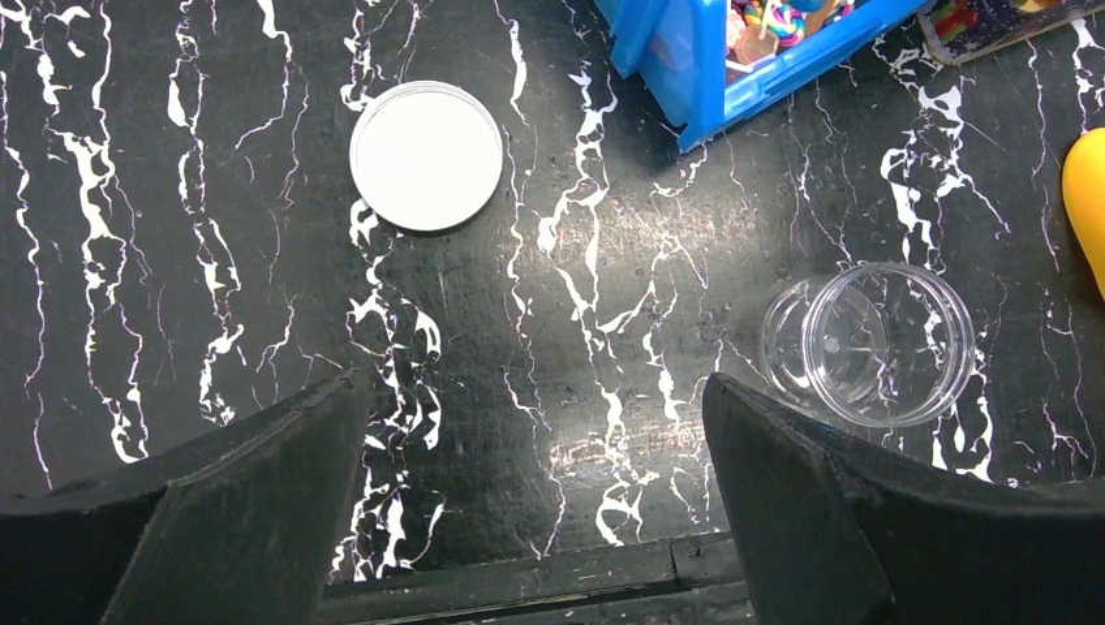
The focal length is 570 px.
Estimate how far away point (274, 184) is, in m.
0.32
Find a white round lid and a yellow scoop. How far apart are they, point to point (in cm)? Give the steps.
White round lid: at (428, 139), depth ~ 32.2 cm
Yellow scoop: at (1075, 198), depth ~ 34.0 cm
Difference in the image plane ~ 39.3 cm
Depth difference = 34.0 - 32.2 = 1.8 cm
Total distance = sqrt(difference in the image plane**2 + depth difference**2) = sqrt(39.3**2 + 1.8**2) = 39.3 cm
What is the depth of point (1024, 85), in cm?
34.7
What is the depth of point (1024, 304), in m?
0.34
